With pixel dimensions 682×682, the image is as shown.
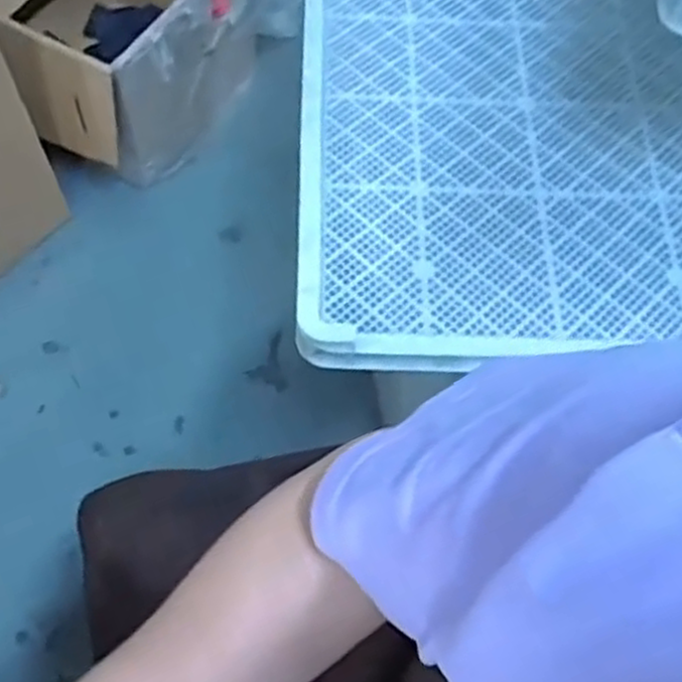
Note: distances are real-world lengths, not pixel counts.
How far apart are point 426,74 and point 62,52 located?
0.561 metres

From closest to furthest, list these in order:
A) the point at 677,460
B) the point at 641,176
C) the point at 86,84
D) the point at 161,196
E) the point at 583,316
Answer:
the point at 677,460
the point at 583,316
the point at 641,176
the point at 86,84
the point at 161,196

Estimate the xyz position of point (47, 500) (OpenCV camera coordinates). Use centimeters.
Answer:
(-44.2, 24.0, 114.6)

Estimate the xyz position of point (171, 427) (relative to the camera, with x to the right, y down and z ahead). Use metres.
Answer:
(-0.268, 0.138, 1.215)

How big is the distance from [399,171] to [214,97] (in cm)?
61.5

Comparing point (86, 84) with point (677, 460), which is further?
point (86, 84)

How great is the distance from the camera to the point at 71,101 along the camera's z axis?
1240mm

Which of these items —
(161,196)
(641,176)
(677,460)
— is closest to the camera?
(677,460)

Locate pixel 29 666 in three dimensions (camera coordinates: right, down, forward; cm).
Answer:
(-44.1, 46.1, 106.5)

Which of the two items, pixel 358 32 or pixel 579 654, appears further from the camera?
pixel 358 32

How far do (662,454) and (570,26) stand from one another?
3.322 feet

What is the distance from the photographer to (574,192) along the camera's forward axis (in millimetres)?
966

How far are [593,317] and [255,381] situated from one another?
1.898 ft

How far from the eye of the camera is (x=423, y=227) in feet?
3.048

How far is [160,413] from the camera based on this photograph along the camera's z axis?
4.069 ft

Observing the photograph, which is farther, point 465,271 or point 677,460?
point 465,271

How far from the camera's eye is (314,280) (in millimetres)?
832

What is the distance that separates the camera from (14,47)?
3.950 feet

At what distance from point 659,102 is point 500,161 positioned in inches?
9.31

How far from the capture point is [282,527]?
355 mm

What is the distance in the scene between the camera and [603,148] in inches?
39.20

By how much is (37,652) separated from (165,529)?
1.951 feet

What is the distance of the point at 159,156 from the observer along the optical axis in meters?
1.371
